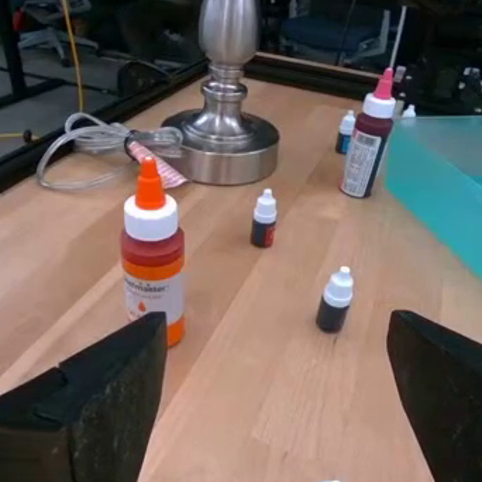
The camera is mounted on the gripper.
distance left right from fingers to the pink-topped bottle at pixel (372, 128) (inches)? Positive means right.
4.3
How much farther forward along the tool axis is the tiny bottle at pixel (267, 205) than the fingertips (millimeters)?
253
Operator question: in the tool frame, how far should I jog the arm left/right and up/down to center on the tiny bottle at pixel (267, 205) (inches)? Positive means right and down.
0.4, 1.2
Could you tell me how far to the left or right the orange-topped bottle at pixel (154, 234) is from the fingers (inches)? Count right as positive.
-2.2
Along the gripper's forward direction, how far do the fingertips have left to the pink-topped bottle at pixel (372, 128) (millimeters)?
330
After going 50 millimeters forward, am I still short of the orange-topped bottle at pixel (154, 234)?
Yes.
